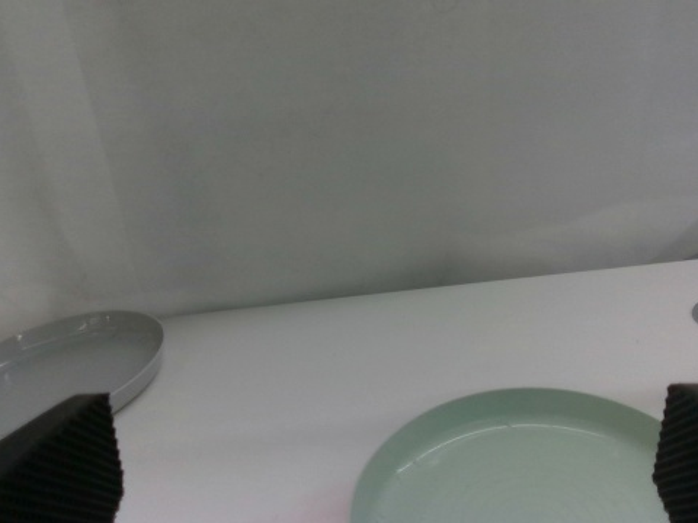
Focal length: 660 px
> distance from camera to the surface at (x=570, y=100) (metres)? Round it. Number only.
0.57
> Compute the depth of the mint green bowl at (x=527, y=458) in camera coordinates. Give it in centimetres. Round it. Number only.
38
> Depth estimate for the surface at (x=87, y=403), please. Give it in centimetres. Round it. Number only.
11
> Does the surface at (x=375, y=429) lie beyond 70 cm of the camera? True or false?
False.
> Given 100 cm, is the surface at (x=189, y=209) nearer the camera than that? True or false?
True.
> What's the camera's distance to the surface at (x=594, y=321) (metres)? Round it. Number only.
0.52
